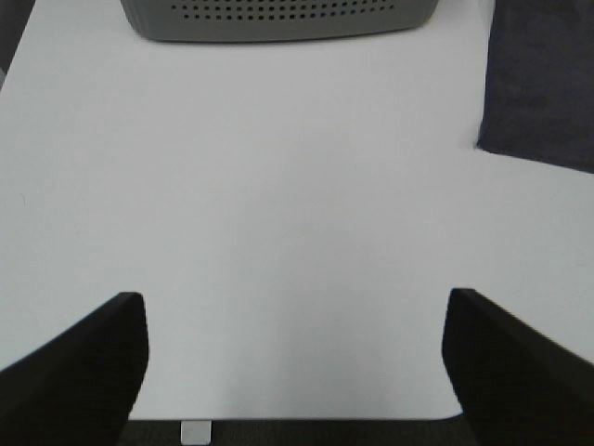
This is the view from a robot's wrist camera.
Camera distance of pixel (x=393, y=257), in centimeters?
37.7
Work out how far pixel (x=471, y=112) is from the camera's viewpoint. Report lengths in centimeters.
45.6
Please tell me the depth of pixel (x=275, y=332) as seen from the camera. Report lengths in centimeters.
34.4
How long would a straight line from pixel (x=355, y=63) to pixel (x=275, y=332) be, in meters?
0.290
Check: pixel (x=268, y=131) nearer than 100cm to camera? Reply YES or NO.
YES
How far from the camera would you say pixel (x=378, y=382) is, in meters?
0.330
